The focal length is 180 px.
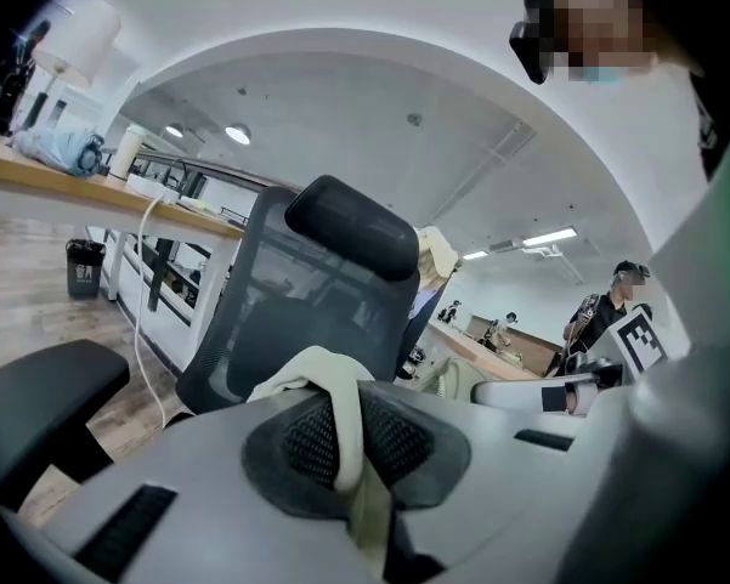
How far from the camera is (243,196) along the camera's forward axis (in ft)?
16.474

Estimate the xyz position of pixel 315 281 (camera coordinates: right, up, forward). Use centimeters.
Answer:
(-11.3, 2.5, 40.4)

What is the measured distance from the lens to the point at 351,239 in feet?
1.449

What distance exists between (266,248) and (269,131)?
5.225 m

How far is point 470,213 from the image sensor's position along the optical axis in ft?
12.560

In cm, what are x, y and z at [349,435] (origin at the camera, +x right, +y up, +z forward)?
(-0.8, -7.8, 8.5)

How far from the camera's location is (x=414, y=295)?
55.5 centimetres

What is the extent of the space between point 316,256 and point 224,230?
281 mm

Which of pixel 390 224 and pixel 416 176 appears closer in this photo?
pixel 390 224

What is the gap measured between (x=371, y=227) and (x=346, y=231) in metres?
0.065

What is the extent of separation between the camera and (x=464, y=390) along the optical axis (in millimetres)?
143

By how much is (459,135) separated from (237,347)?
11.854 feet

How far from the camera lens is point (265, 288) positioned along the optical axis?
34.0 cm

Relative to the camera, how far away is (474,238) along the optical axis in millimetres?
4709

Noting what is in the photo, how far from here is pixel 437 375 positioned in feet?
0.600

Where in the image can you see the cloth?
(346, 418)

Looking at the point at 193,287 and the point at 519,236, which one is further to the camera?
the point at 519,236

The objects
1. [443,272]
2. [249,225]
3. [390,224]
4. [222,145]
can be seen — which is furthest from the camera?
[222,145]
